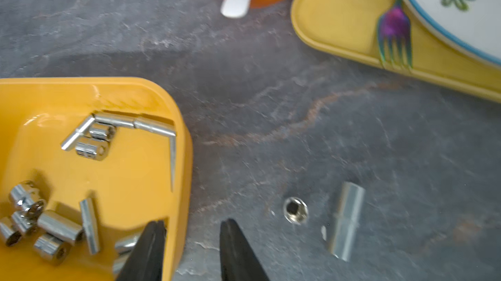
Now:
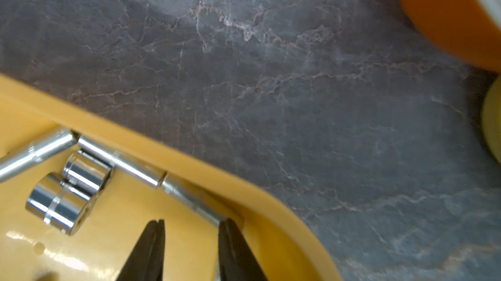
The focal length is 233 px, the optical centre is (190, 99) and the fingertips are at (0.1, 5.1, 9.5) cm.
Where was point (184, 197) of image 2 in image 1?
[145, 125]
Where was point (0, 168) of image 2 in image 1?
[65, 143]
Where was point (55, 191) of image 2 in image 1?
[87, 142]
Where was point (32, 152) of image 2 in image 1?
[77, 130]
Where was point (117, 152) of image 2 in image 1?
[112, 115]
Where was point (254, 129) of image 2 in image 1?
[179, 85]
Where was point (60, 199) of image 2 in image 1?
[89, 144]
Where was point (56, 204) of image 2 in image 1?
[87, 146]
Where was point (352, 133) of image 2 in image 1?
[230, 66]
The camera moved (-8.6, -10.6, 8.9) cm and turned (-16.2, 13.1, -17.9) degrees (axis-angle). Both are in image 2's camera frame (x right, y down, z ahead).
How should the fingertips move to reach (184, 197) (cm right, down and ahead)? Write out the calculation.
Match in image 1: (145, 125)
Lens distortion: small
Without the rotation = (145, 125) rotated by (16.2, -13.1, 17.9) degrees = (90, 33)
Parallax in y = 33 - 197 = -164 px
Pixels from centre = 33 - 99 = -66 px
Depth = (focal length * move down - pixels from centre * move ahead) / parallax = (233 * (-10.6) - (-66) * 8.9) / (-164) = (-2469.8 - (-587.4)) / (-164) = -1882.4 / (-164) = 11.5 cm
Right of the camera: about -0.3 cm
Down from the camera: about 4.5 cm
Offset = (right, down, depth) - fingertips = (-0.3, 4.5, 11.5) - (0.1, 5.1, 9.5) = (-0.4, -0.6, 2.0) cm
Between the fingers? no
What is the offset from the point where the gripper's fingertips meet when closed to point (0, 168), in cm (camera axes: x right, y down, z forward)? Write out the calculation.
Match in image 1: (65, 143)
Lens distortion: small
Without the rotation = (65, 143) rotated by (16.2, -13.1, 17.9) degrees = (-15, 22)
Parallax in y = 22 - 168 = -146 px
Pixels from centre = 22 - 99 = -77 px
Depth = (focal length * move down - pixels from centre * move ahead) / parallax = (233 * (-10.6) - (-77) * 8.9) / (-146) = (-2469.8 - (-685.3)) / (-146) = -1784.5 / (-146) = 12.2 cm
Right of the camera: about -10.0 cm
Down from the camera: about 3.4 cm
Offset = (right, down, depth) - fingertips = (-10.0, 3.4, 12.2) - (0.1, 5.1, 9.5) = (-10.1, -1.7, 2.7) cm
Between the fingers? no
